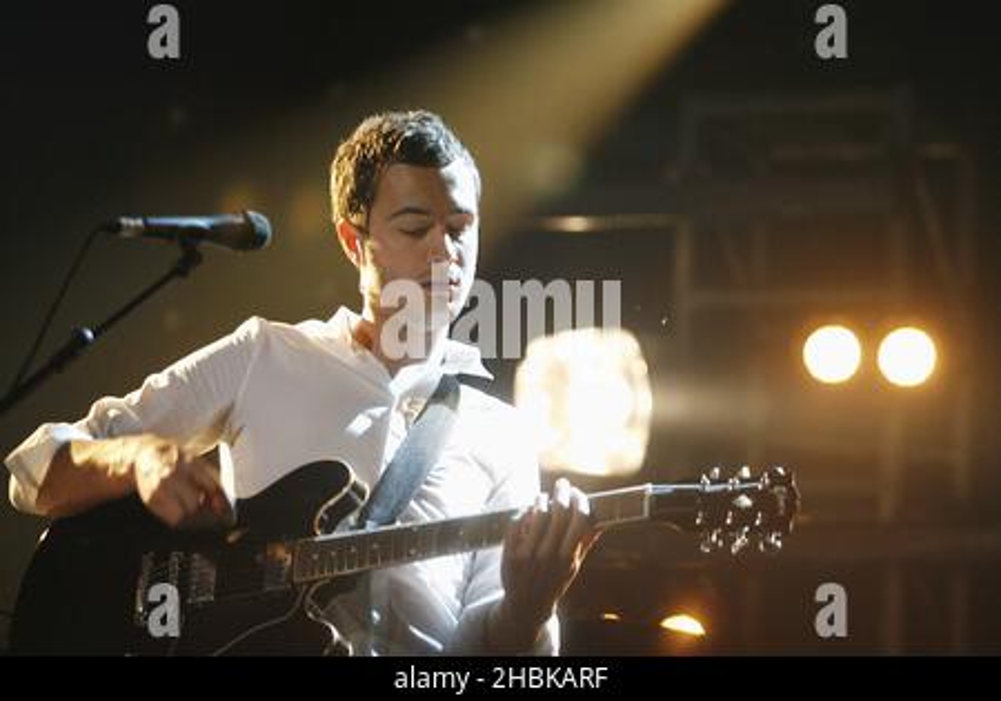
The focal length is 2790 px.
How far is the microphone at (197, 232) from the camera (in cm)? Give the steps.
Edge pixels: (102, 230), (272, 230)
Physical size parallel to the image plane ≈ 34.5 cm
Size in the image = 272 − 102 = 170 px
Depth = focal length × physical size ÷ size in the image = 2790 × 34.5 ÷ 170 = 566.2 cm
